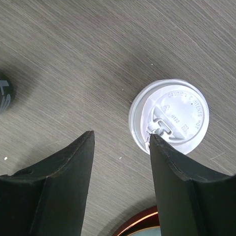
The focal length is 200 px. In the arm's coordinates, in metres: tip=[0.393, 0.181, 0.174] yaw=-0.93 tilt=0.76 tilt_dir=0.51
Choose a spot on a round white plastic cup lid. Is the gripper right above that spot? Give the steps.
Round white plastic cup lid: pixel (177, 117)
Spot straight below the gripper: (110, 113)
Offset right in the picture ~ 0.067 m
Offset up in the picture ~ 0.008 m, after correcting for the viewing angle (in raw pixels, the point is below the landing spot)
Picture right, in the arm's axes = (cos(yaw), sin(yaw)) = (cos(-0.93), sin(-0.93)) = (0.598, -0.802)
Picture up, in the arm's axes = (-sin(yaw), cos(yaw)) = (0.802, 0.598)
Move = offset right * picture right + offset up * picture up = 0.067 * (0.598, -0.802) + 0.008 * (0.802, 0.598) = (0.046, -0.049) m
Goal = tip + move = (0.393, 0.181) + (0.046, -0.049) = (0.439, 0.132) m
Length of the move = sqrt(0.046**2 + (-0.049)**2) = 0.067 m
Lined up (within 0.02 m)? 0.067 >= 0.02, so no
